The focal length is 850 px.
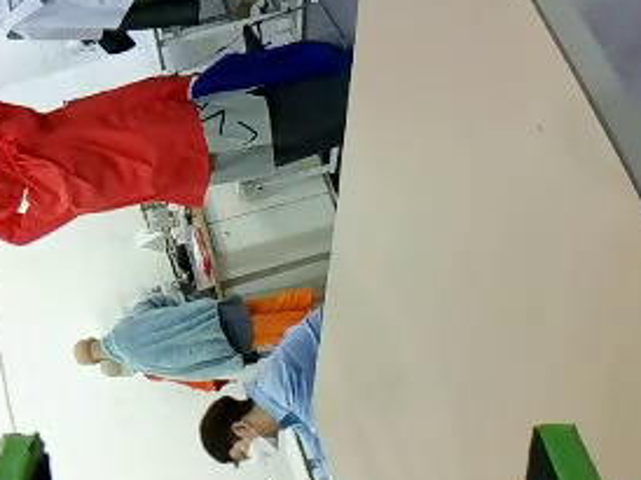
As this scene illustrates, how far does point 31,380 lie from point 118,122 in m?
2.964

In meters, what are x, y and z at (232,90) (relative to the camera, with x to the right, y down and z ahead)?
(-0.273, -0.466, 2.606)

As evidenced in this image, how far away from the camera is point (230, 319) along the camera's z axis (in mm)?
4364

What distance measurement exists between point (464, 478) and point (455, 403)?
6.7 centimetres

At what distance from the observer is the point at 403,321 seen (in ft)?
2.051

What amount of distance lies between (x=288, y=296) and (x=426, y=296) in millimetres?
3956

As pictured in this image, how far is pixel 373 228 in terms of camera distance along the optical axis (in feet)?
2.104

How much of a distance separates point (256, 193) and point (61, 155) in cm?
200.7

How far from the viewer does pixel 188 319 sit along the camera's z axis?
4.288 m

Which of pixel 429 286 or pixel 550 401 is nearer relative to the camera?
pixel 550 401

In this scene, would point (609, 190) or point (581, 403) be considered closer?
point (609, 190)

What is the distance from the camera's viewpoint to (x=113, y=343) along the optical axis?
4199 millimetres

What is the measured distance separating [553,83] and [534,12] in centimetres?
2.7

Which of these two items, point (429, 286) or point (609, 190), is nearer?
point (609, 190)

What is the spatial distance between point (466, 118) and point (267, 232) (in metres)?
4.159

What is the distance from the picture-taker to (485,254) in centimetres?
42.2

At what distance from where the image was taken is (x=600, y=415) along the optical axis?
0.337 m

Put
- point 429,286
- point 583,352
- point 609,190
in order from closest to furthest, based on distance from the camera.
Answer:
1. point 609,190
2. point 583,352
3. point 429,286

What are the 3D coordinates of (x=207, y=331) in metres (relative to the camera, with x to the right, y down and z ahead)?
(-0.579, 0.467, 4.296)

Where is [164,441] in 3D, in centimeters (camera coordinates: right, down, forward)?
(-93.8, 121.9, 498.0)

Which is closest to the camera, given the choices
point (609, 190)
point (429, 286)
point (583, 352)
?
point (609, 190)

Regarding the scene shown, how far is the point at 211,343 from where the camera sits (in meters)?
4.295

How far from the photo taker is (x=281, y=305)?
4.443m
